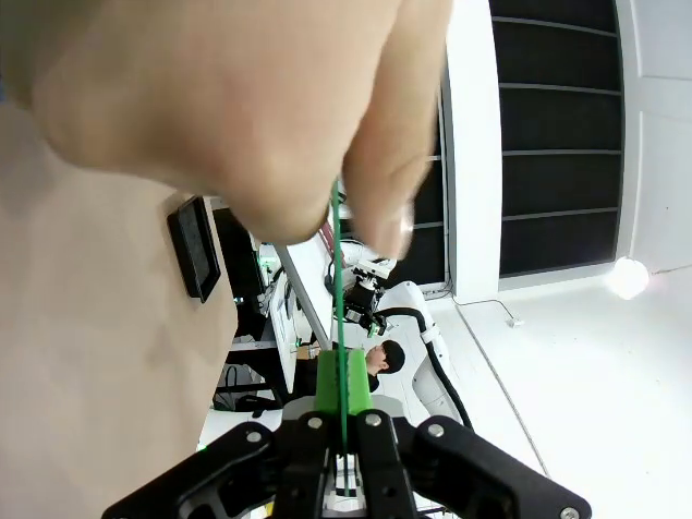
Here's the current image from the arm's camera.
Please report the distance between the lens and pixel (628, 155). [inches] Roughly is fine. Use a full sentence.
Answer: In this image, the depth of pixel (628, 155) is roughly 176 inches.
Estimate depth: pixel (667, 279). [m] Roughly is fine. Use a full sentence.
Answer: Pixel (667, 279) lies at roughly 4.30 metres from the camera.
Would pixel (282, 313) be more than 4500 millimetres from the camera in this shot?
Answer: No.
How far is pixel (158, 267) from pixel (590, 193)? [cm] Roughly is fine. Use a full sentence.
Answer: The distance from pixel (158, 267) to pixel (590, 193) is 581 centimetres.
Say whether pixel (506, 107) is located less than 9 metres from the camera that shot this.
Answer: Yes.
